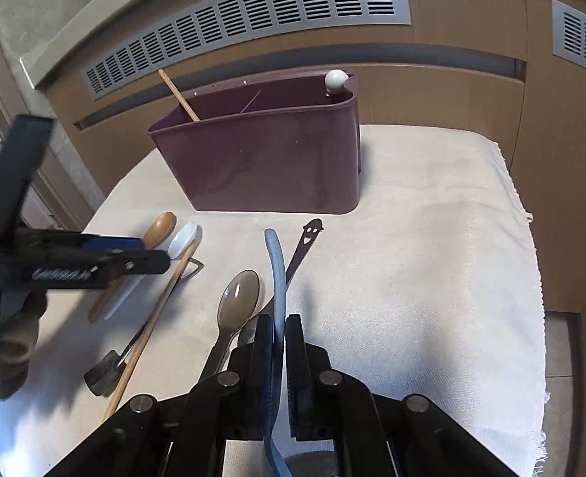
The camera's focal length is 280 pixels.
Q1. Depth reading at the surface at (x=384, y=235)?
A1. Approximately 22 cm.

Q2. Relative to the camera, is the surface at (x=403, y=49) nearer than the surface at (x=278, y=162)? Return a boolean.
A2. False

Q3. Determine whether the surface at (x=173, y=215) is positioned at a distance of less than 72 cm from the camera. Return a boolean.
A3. True

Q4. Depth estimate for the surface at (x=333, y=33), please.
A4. Approximately 28 cm.

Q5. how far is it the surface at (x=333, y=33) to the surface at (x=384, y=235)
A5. Approximately 25 cm.

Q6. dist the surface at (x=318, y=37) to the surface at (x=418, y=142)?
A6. Approximately 18 cm.

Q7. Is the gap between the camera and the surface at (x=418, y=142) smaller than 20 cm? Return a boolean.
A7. False

